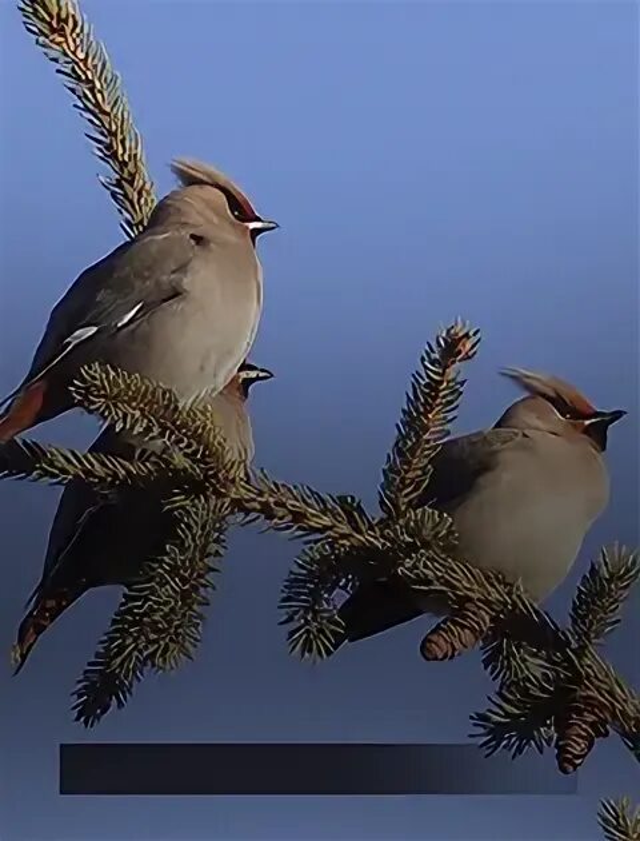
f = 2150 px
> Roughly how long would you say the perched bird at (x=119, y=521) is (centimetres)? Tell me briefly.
Estimated 17.5 cm.
